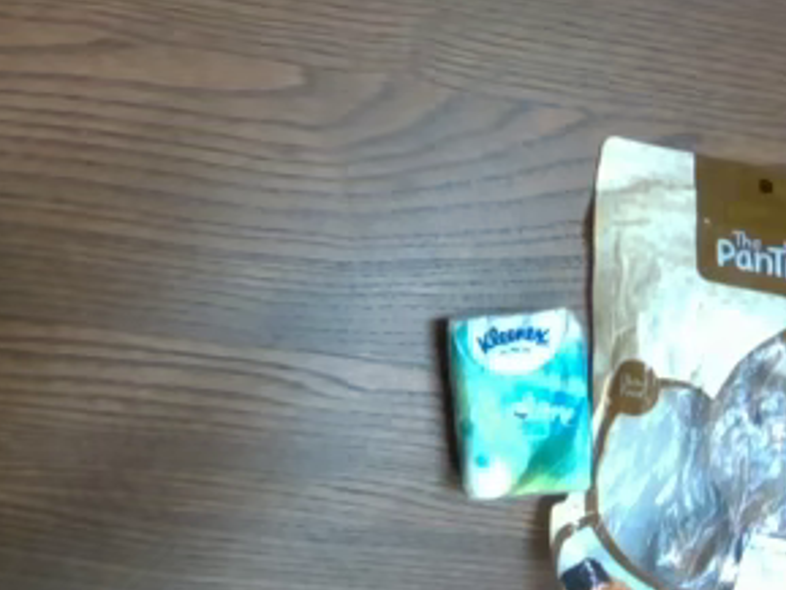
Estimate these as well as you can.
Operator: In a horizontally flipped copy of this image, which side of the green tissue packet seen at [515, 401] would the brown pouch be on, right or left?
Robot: left
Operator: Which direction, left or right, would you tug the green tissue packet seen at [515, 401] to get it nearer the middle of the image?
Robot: left
